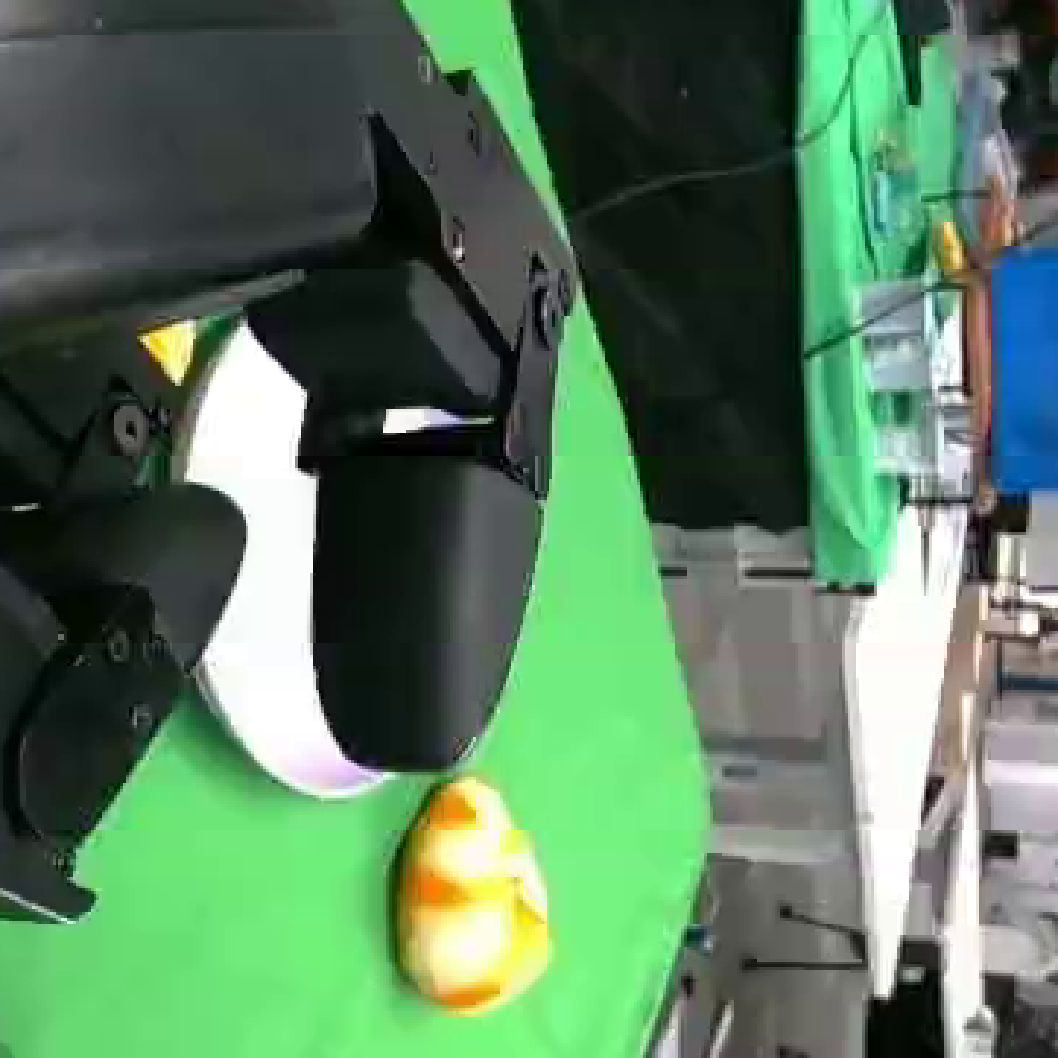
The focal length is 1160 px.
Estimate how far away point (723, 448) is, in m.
1.15
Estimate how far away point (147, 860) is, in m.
0.38
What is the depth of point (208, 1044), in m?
0.40
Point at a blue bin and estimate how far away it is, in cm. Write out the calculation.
Position in the image: (1036, 279)
Edge pixels: (1031, 491), (1035, 249)
Size in pixels = sqrt((1035 - 1031)^2 + (491 - 249)^2) = 242 px
Real size ≈ 22.9 cm
Distance from the camera = focal length * real size / size in pixels = 1160 * 22.9 / 242 = 109.8 cm
